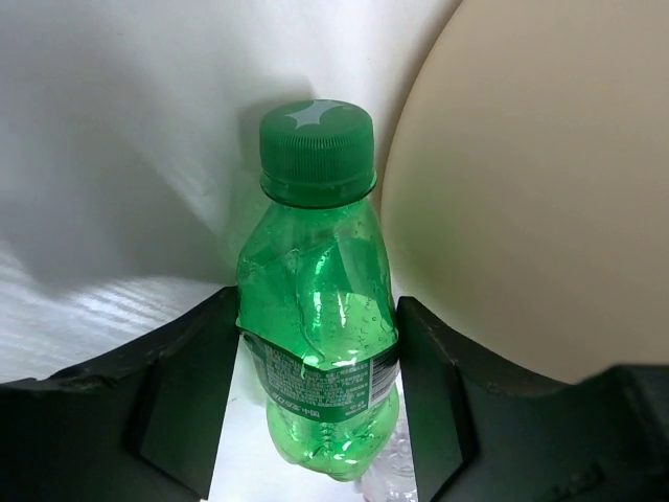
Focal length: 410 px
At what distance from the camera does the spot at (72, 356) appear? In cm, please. I'd estimate 13.0 cm.
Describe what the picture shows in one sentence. A black two-fingered gripper holds a small green plastic bottle over a white surface, with a large beige object to the right and a bit of clear plastic underneath.
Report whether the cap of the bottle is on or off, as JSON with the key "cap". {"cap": "on"}
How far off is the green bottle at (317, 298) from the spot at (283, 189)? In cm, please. roughly 3.1 cm
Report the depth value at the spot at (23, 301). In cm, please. About 11.2 cm from the camera.
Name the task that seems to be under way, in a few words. Gripping a plastic bottle
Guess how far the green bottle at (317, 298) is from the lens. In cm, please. Looks like 11.3 cm.
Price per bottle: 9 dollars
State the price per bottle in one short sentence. The price per bottle is 9 dollars.
